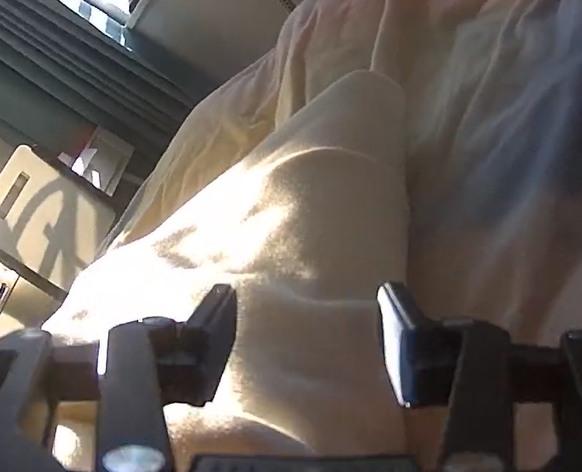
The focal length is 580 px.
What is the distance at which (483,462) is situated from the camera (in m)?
0.060

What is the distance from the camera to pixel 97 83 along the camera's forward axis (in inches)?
67.78

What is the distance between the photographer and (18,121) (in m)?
1.735

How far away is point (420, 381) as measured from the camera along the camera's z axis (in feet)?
0.321

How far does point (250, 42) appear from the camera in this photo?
5.775 feet
